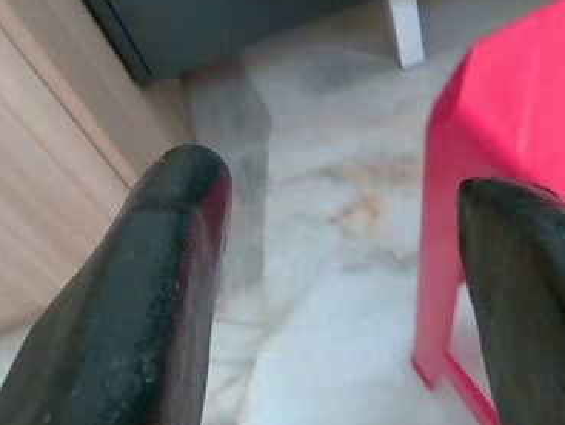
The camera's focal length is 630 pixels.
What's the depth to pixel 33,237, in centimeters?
It's about 68.4 cm away.

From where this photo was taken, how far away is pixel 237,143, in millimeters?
I'd estimate 982 mm.

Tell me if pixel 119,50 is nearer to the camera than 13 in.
no

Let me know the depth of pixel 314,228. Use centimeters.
About 85.1 cm from the camera.

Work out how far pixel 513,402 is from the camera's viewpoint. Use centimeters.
8.4 cm.

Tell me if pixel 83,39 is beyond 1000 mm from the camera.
no

